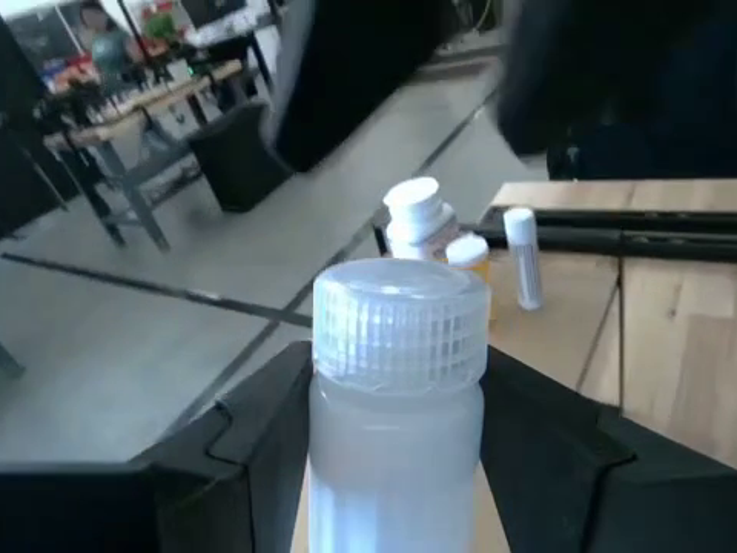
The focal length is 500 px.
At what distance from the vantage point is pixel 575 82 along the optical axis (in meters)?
0.086

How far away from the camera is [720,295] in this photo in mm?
506

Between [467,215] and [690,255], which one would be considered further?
[467,215]

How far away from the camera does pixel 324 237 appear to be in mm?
2869

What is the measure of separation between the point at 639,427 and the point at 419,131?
4.064 meters

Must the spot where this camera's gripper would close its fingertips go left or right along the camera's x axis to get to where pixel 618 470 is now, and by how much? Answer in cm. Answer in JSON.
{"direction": "right", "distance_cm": 2.2}

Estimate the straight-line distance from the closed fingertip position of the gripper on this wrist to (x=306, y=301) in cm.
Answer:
224.9

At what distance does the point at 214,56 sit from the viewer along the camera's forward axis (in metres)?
4.043

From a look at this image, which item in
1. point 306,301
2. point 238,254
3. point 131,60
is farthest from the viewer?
point 131,60

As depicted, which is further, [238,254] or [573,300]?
[238,254]

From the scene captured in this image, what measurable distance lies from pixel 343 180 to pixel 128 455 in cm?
232.1

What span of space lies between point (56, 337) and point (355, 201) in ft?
6.335

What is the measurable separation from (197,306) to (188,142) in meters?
1.512

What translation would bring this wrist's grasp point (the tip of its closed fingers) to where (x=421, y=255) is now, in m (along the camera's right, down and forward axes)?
(0.031, -0.035, 0.254)

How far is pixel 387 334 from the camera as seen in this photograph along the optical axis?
0.272 ft

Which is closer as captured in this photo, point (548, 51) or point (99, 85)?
point (548, 51)

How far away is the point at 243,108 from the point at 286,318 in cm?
203.8

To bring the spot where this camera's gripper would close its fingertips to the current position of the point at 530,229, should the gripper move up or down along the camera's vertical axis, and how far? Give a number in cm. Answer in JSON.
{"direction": "up", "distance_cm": 5.0}

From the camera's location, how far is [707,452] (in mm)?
382

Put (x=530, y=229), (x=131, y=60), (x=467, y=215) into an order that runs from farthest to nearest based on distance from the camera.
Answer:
(x=131, y=60)
(x=467, y=215)
(x=530, y=229)

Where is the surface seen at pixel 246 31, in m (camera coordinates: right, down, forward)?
(-1.020, -2.041, 4.109)

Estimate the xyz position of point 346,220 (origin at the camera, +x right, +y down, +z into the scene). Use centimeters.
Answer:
(-13.5, -33.4, 297.0)

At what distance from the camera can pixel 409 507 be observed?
8.8 centimetres

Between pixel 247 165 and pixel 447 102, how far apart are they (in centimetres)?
192.4

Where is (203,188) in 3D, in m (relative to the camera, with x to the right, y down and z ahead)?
(-1.436, -0.767, 4.279)

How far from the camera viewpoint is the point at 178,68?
385.5 centimetres

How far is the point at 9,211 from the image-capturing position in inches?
157.31
